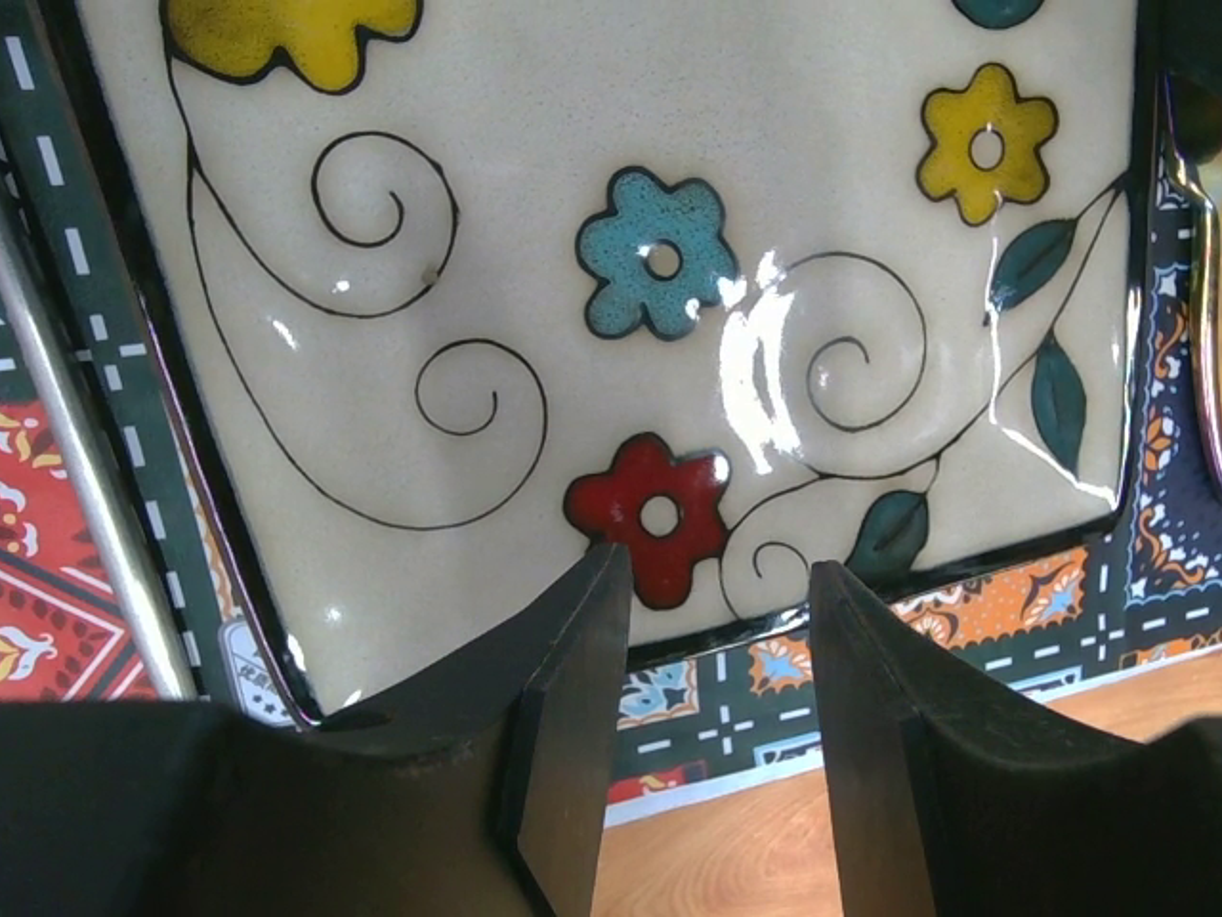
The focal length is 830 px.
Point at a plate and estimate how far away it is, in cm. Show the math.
Position in the image: (655, 277)
Edge pixels: (184, 357), (1129, 357)
Size in the image = 1129 - 184 = 945 px
Physical size ≈ 20.9 cm
Depth = focal length × physical size / size in the image = 830 × 20.9 / 945 = 18.4 cm
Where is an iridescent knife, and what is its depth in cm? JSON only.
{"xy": [1201, 153], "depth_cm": 20.7}
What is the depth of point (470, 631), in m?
0.181
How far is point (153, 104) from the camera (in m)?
0.140
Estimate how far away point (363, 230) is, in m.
0.158
